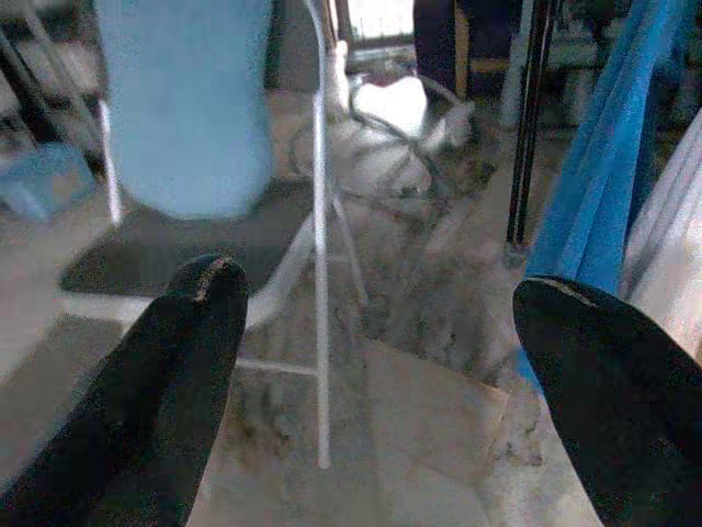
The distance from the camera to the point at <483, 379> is 35.8 inches.
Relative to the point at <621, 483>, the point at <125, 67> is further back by 23.9 inches.
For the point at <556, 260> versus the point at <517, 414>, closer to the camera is the point at <556, 260>.
